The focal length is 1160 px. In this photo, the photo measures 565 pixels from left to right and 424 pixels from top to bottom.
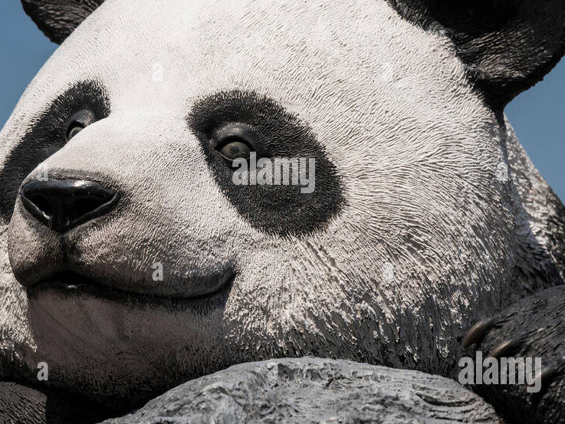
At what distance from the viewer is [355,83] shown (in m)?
3.43

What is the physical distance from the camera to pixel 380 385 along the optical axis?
289cm

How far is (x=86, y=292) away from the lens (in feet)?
10.1

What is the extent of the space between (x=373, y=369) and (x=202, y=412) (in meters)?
0.49

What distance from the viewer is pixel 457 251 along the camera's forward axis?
3295 millimetres

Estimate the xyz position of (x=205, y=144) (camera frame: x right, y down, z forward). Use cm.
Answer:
(-22, -19, 328)

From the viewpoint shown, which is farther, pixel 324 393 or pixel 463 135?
pixel 463 135

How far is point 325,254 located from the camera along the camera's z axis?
321 centimetres

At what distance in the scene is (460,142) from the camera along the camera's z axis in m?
3.44

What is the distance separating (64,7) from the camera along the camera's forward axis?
4277 mm

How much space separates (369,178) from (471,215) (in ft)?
1.04

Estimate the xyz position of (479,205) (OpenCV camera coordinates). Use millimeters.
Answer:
(574, -18, 3377)

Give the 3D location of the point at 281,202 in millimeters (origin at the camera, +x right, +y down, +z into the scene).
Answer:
(-2, -28, 3236)

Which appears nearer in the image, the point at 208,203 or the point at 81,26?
the point at 208,203

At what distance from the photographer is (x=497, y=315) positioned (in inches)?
121

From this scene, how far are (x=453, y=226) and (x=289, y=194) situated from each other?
479 millimetres

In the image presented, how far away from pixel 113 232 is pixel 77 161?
219 mm

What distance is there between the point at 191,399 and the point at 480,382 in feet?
2.42

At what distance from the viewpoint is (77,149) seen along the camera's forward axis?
3.08 meters

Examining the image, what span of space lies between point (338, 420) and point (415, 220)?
76cm
